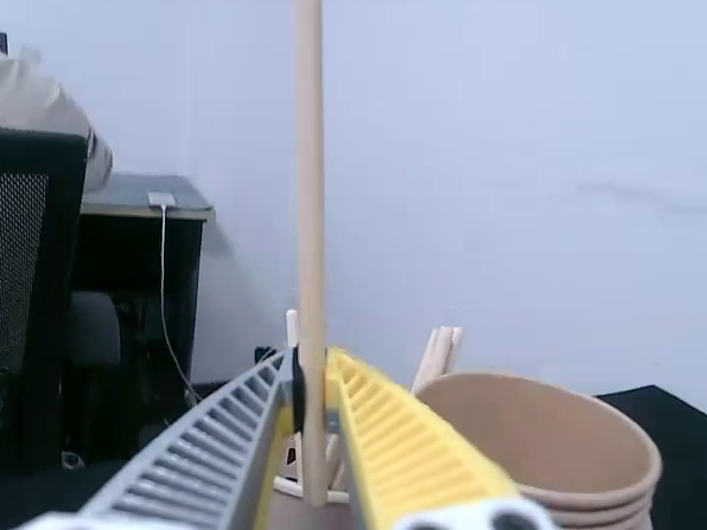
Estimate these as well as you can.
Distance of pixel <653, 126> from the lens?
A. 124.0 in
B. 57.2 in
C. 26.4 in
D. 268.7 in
C. 26.4 in
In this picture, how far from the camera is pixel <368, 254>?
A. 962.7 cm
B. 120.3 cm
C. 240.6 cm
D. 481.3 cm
B. 120.3 cm
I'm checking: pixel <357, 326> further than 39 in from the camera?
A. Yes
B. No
A. Yes
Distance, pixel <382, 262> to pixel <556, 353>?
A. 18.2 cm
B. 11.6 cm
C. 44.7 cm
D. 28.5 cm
C. 44.7 cm
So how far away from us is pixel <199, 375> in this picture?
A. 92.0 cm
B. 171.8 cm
B. 171.8 cm
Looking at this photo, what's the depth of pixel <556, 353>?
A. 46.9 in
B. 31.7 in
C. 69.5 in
B. 31.7 in
